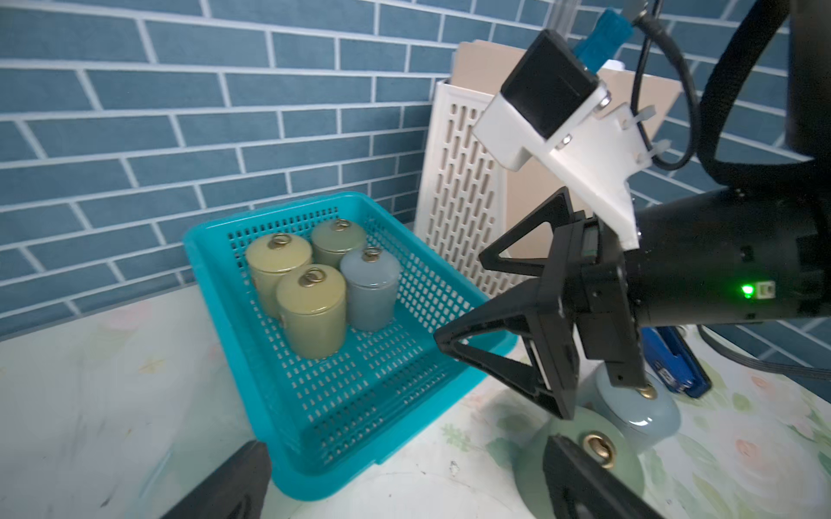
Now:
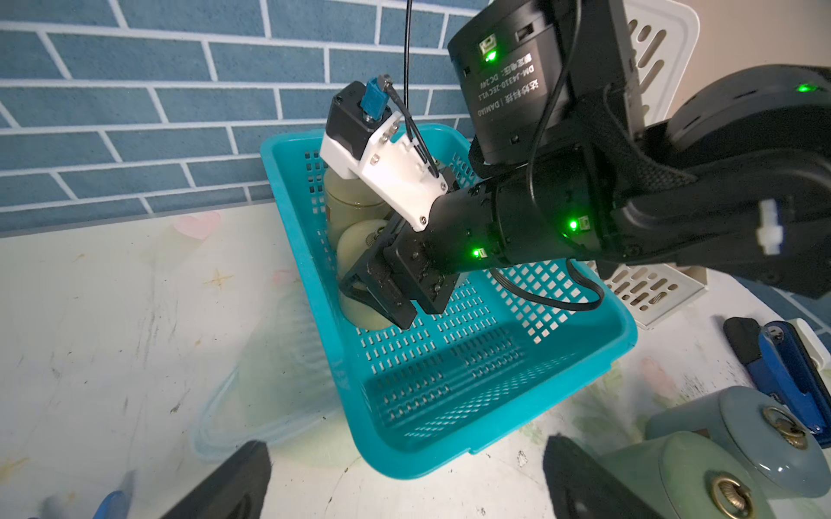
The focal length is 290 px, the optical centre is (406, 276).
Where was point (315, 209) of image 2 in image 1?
[246, 282]
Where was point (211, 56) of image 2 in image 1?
[131, 168]
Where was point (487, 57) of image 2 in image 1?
moved
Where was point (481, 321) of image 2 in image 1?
[409, 352]
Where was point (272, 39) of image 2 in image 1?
[187, 147]
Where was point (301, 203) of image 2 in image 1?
[228, 279]
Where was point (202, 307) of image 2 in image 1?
[134, 395]
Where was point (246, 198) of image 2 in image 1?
[179, 282]
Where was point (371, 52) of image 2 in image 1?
[279, 145]
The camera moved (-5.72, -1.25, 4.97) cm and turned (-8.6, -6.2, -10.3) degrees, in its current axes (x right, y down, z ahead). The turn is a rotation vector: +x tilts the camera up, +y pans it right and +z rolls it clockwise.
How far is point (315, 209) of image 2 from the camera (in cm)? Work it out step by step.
Same point in image 1: (246, 282)
Lens distortion: small
Corrected for the turn = (246, 282) rotated by (8.6, 6.2, 10.3) degrees = (288, 214)
Disparity in x = 288 - 315 = -27 px
Pixels from centre = 288 - 406 = -118 px
Depth = (focal length × move right - pixels from centre × move ahead) / disparity = (290 × (-5.72) - (-118) × 4.97) / (-27) = (-1658.8 - (-586.46)) / (-27) = -1072.34 / (-27) = 39.7 cm
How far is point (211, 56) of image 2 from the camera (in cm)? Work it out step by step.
Same point in image 1: (131, 168)
Lens distortion: small, but non-square pixels can throw off triangulation
Estimated depth ≈ 30.8 cm
